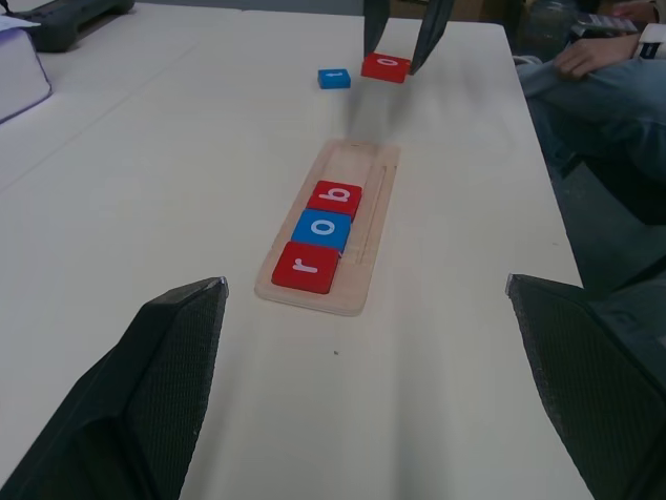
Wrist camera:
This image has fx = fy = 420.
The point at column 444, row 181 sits 0.31 meters from the camera.
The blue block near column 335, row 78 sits 0.42 meters from the camera.
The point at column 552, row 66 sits 0.94 meters from the camera.
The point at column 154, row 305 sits 0.08 meters from the camera.
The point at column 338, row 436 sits 0.17 meters from the camera.
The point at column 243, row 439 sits 0.17 meters from the camera.
